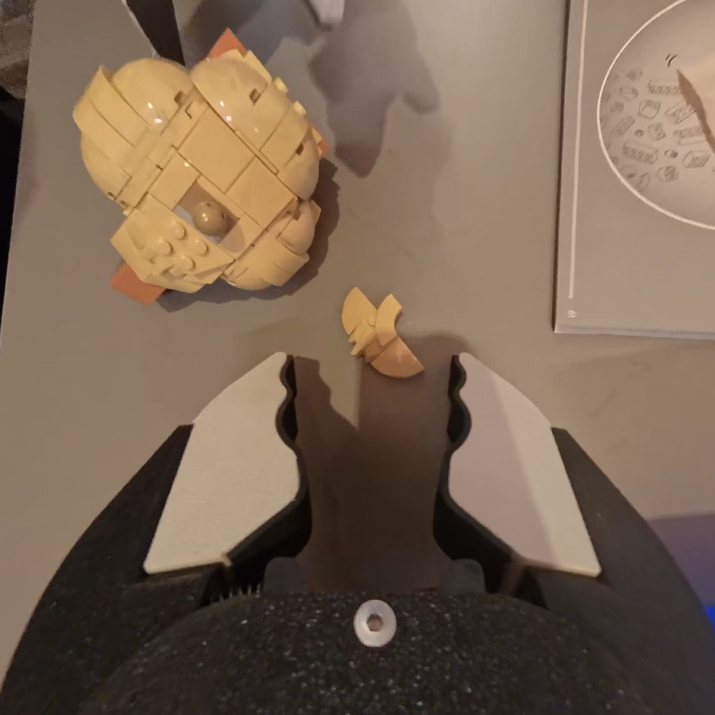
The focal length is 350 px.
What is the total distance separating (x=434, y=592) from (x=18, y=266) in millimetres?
280

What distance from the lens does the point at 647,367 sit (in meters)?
0.127

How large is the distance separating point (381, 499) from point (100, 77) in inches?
6.49

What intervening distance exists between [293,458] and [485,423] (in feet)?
0.163

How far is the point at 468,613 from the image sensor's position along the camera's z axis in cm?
4.8

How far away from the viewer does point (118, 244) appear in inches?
5.45

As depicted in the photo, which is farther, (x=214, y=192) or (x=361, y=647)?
(x=214, y=192)

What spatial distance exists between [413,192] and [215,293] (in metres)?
0.107

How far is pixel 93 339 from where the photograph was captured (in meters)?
0.193

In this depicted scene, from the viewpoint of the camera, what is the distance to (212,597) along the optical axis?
0.057m

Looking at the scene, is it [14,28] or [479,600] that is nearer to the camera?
[479,600]

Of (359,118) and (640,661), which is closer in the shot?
(640,661)

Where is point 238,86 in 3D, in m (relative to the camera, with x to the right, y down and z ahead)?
(-0.035, -0.080, 0.113)

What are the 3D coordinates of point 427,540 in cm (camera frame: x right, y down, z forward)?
(2.8, 7.2, 13.2)

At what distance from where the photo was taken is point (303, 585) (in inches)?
2.22

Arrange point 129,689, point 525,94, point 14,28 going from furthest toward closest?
1. point 14,28
2. point 525,94
3. point 129,689

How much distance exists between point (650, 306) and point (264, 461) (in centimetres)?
14.7

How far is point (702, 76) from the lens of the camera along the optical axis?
14.3 centimetres

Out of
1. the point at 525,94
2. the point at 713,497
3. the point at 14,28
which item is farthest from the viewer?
the point at 14,28

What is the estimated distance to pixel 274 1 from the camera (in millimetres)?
212

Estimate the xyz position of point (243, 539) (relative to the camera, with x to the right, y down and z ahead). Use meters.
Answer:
(-0.021, 0.033, 0.063)

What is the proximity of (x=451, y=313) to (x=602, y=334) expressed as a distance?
0.192 ft

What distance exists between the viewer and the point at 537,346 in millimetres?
139
